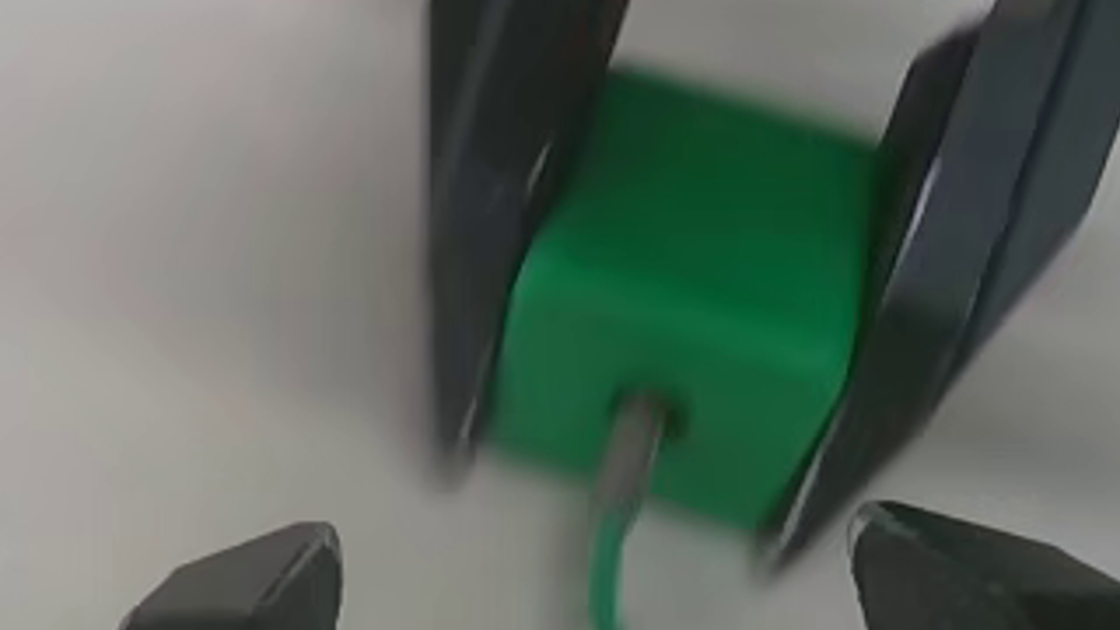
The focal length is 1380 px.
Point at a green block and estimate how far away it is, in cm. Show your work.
Location: (705, 243)
Opposite edges: (532, 246), (852, 348)
Span in pixels = √((852 − 532)² + (348 − 246)²) = 336 px
Physical span ≈ 2.9 cm
Distance from the camera = focal length × physical span / span in pixels = 1380 × 2.9 / 336 = 11.9 cm
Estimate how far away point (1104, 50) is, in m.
0.113
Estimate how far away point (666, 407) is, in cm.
12.4
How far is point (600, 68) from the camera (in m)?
0.128
